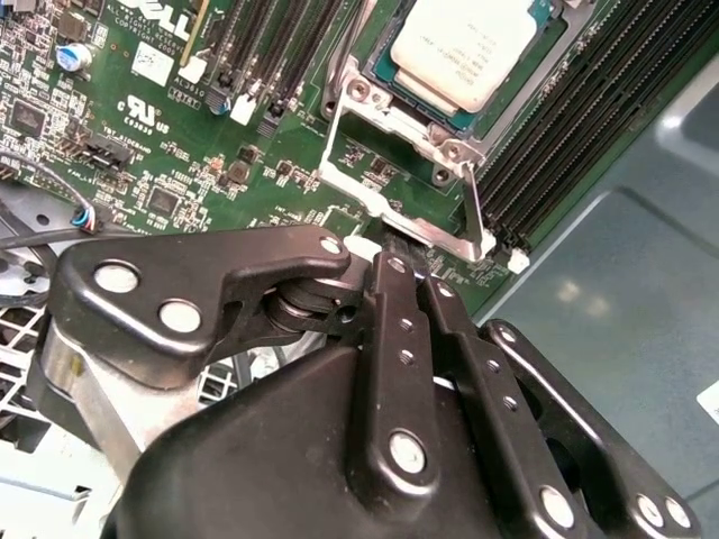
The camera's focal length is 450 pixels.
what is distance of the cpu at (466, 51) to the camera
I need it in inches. about 6 in
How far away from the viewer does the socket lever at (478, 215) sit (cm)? about 19 cm
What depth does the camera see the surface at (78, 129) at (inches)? about 7 in
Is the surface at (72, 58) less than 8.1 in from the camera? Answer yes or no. yes
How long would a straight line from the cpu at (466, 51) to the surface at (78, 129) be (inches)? about 6 in
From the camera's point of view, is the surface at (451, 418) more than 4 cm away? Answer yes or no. yes
